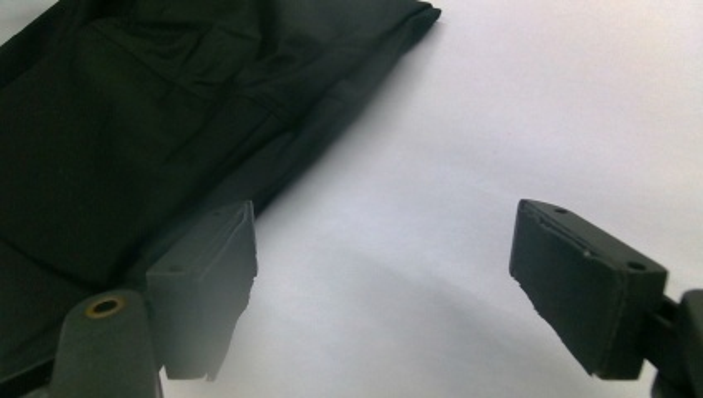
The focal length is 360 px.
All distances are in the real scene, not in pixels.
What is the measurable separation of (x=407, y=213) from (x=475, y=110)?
7.2cm

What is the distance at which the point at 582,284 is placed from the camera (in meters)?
0.071

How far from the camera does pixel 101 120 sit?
0.212 meters

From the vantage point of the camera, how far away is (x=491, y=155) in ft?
0.566

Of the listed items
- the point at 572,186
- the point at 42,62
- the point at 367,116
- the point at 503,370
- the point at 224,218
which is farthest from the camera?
the point at 42,62

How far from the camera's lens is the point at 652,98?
0.179 meters

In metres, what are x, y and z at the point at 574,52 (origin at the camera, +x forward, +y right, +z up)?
(0.202, 0.126, 0.083)

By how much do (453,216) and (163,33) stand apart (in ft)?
0.790

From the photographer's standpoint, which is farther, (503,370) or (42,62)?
(42,62)

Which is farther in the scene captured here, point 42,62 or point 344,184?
point 42,62

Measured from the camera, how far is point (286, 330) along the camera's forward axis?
141mm

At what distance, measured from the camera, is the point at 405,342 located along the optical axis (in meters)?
0.133

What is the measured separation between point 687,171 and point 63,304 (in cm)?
28.0

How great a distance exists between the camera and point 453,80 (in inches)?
8.00

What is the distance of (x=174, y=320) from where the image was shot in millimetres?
65

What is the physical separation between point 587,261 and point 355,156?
0.129 meters

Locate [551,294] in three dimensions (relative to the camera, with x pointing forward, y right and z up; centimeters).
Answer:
(8.1, 4.5, -2.2)

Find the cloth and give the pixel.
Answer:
(166,106)
